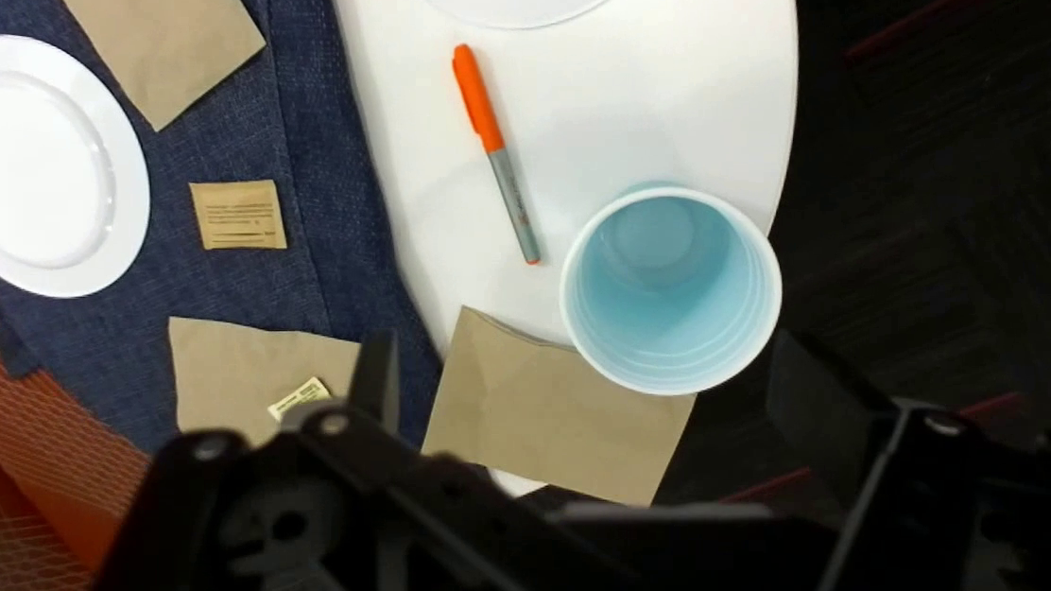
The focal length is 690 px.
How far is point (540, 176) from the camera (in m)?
0.42
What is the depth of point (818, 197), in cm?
108.7
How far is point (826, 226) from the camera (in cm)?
110.0
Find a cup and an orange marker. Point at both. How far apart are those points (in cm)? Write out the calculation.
Cup: at (670, 283), depth ≈ 41.1 cm
Orange marker: at (469, 78), depth ≈ 40.5 cm
Gap in the image plane ≈ 16.9 cm
Depth gap = 41.1 − 40.5 = 0.6 cm
Straight-line distance = √(gap in the image plane² + depth gap²) = √(16.9² + 0.6²) = 16.9 cm
